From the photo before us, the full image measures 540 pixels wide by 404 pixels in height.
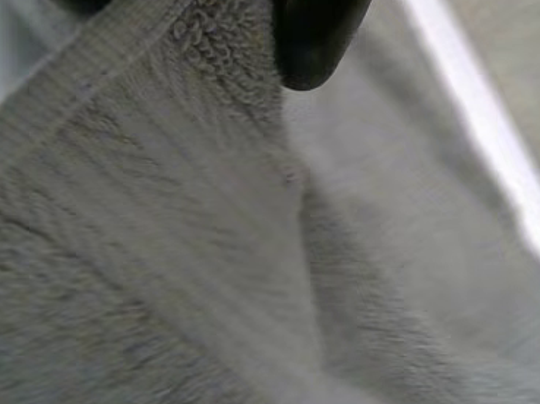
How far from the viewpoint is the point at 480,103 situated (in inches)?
24.12

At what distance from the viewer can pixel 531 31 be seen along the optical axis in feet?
2.155

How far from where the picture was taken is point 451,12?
2.450 feet

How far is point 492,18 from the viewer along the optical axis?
27.65 inches

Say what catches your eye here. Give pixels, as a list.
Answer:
- towel (136,293)

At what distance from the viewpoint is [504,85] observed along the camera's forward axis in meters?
0.672

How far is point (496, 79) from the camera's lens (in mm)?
680

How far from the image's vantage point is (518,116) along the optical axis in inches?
25.59
